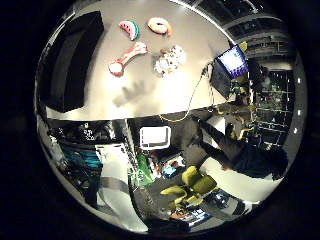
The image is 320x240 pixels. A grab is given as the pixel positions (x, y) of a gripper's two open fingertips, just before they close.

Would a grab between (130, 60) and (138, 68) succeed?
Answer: No

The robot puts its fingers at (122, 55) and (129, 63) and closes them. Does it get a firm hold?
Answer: Yes

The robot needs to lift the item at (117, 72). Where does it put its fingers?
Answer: [[123, 53], [131, 61]]

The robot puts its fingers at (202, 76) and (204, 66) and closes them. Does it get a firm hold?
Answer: Yes

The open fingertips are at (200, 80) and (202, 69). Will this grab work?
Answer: No

